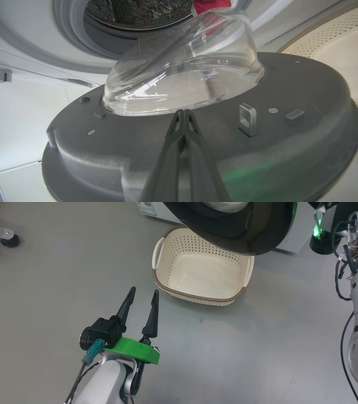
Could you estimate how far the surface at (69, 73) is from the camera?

approx. 28.5 centimeters

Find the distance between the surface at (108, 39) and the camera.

approx. 27.2 centimeters

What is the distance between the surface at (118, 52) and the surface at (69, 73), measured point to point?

approx. 11.2 centimeters

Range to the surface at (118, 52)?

approx. 29.8 centimeters

